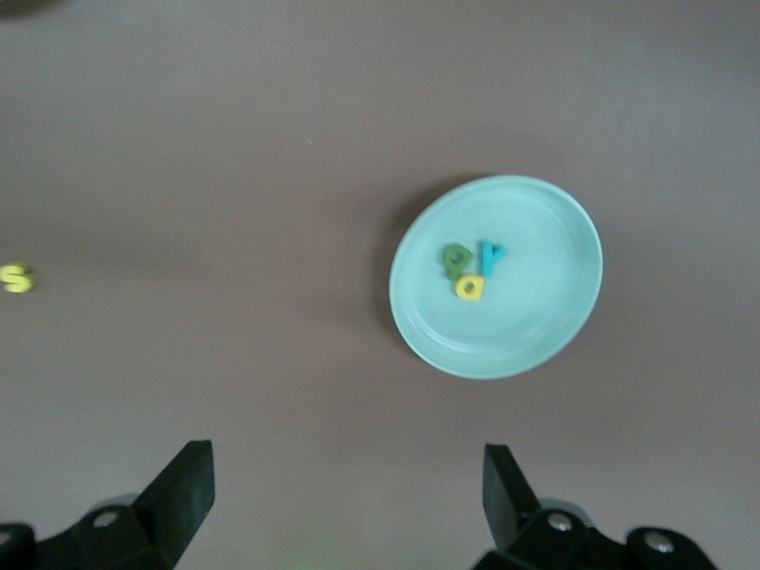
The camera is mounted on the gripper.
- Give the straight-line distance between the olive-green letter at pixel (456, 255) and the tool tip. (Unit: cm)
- Roughly 29.0 cm
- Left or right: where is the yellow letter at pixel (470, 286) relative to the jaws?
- Right
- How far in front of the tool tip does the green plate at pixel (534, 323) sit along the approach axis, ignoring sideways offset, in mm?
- Roughly 298 mm
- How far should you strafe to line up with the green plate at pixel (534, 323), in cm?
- 16.7 cm right
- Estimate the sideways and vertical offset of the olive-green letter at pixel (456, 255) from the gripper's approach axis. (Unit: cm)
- 8.2 cm right; 5.7 cm up
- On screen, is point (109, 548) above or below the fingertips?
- Below
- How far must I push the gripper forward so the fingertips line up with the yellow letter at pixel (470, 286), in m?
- Roughly 0.280 m
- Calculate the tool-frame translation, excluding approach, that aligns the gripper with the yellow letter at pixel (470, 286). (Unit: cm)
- 9.7 cm right; 2.8 cm up
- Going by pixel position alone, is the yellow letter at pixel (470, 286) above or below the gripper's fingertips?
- Above
